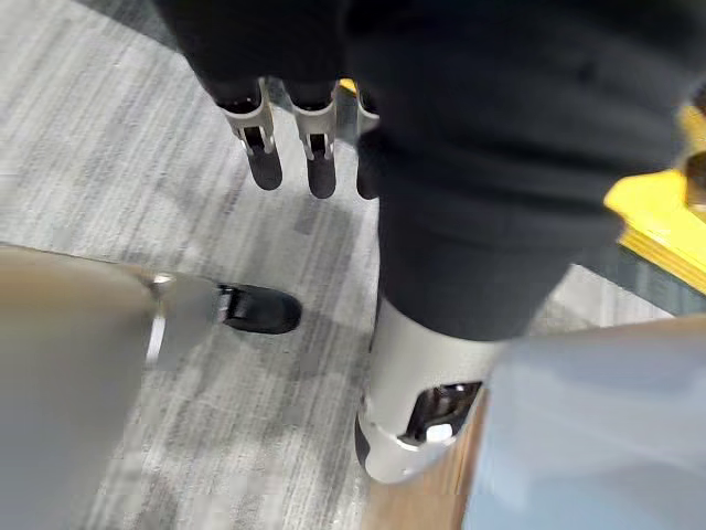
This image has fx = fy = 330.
1. Say whether the spot at [427, 404] sits closer to the lens than the spot at [265, 405] does.
yep
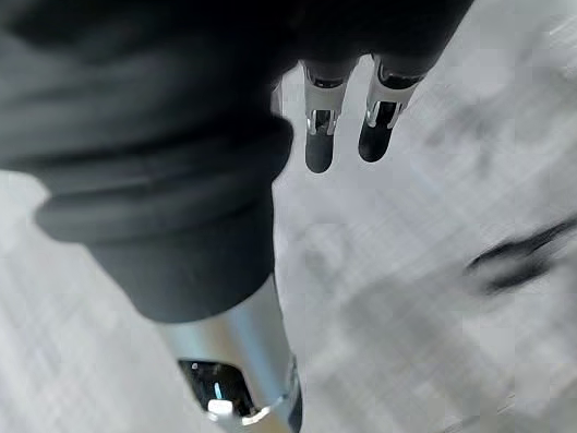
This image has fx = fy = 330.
2. Say whether the spot at [284, 255] sits closer to the lens than the spot at [449, 169] does.
nope
